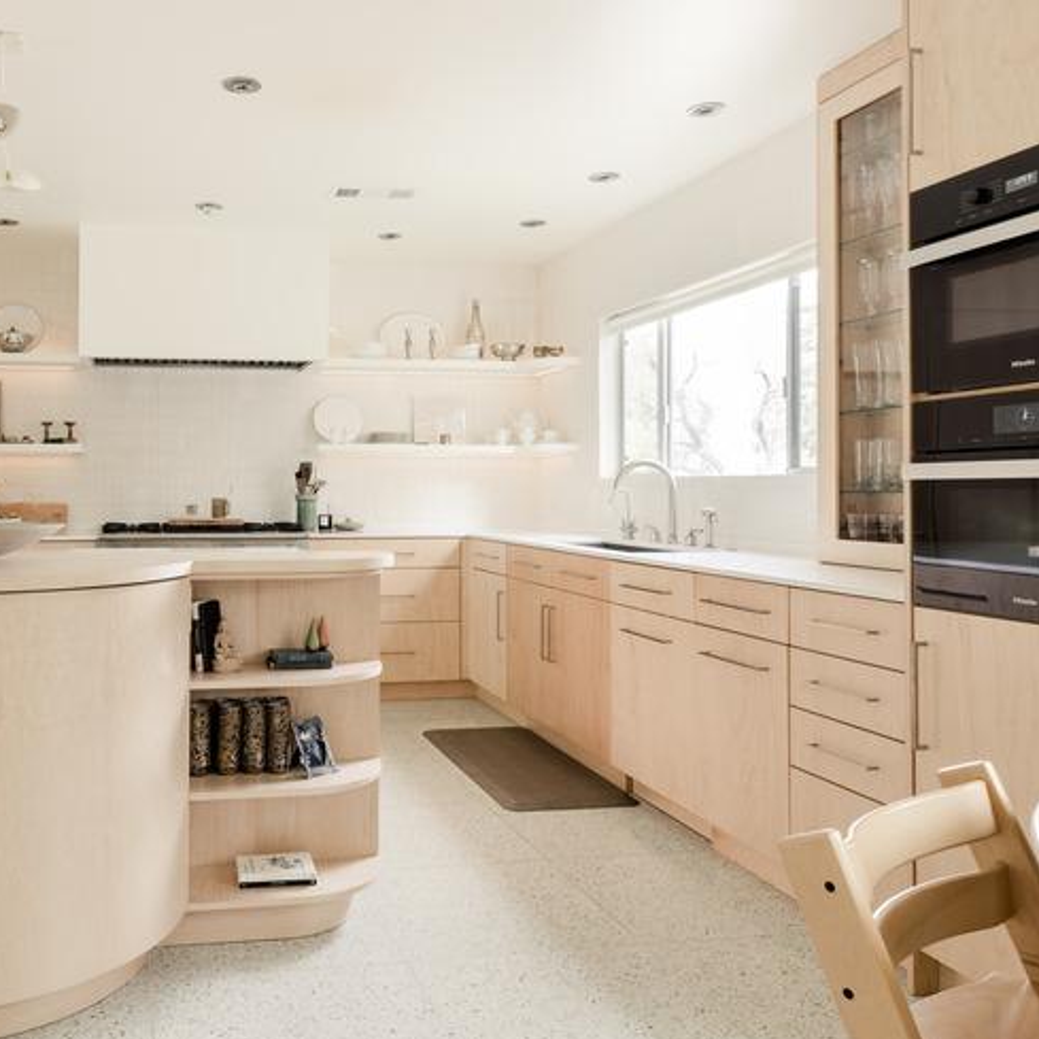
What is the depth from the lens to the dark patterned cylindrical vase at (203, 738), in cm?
271.9
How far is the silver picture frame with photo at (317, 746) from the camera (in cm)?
278.3
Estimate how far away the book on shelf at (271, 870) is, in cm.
270.9
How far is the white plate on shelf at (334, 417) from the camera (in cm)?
646.9
